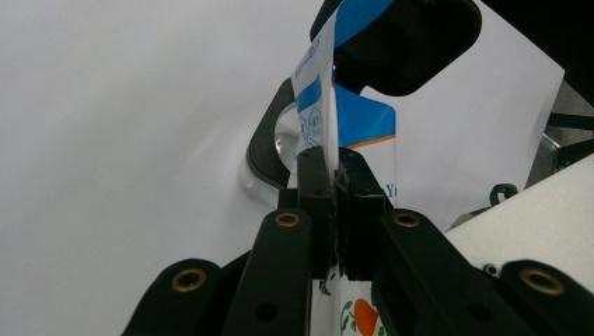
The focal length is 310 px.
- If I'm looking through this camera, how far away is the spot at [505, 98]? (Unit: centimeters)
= 35.8
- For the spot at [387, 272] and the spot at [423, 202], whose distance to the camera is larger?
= spot at [423, 202]
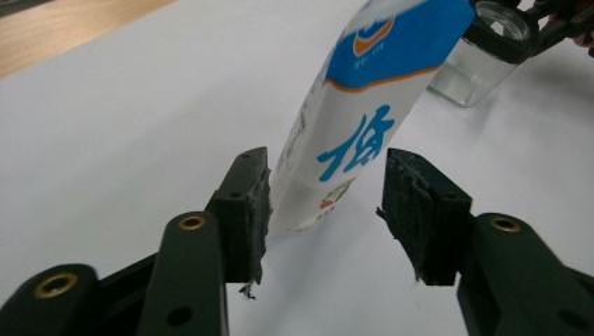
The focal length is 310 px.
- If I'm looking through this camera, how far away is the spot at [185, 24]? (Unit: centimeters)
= 30.4
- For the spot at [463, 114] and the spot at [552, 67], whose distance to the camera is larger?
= spot at [552, 67]
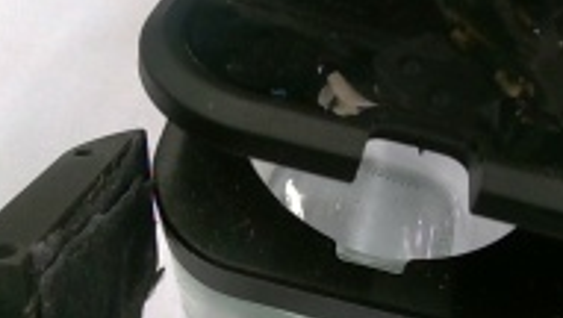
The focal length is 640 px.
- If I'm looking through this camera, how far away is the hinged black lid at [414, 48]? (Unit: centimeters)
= 7.9
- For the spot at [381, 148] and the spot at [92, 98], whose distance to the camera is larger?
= spot at [92, 98]
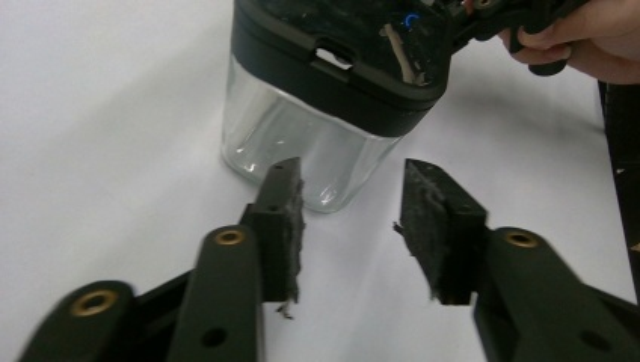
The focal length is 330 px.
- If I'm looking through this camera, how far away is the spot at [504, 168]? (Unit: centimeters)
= 23.2
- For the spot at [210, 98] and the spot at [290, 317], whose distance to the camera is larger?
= spot at [210, 98]
